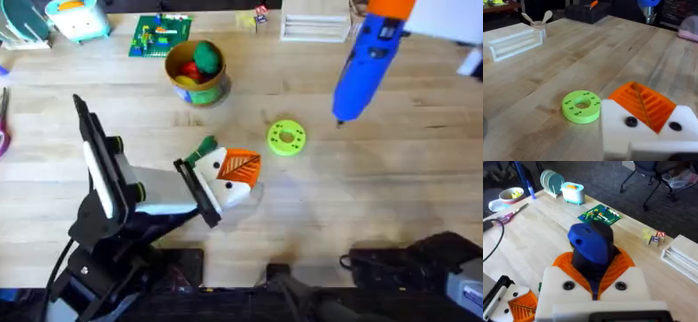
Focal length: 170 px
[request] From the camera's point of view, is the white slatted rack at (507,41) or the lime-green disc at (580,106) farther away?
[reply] the white slatted rack
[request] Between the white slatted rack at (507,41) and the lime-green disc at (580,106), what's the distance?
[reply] about 13.9 inches
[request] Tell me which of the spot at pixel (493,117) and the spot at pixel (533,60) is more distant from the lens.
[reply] the spot at pixel (533,60)
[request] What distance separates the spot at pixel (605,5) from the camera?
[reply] about 37.2 inches
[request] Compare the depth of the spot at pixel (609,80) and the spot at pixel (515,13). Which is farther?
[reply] the spot at pixel (515,13)
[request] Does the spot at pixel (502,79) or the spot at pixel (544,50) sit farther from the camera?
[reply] the spot at pixel (544,50)
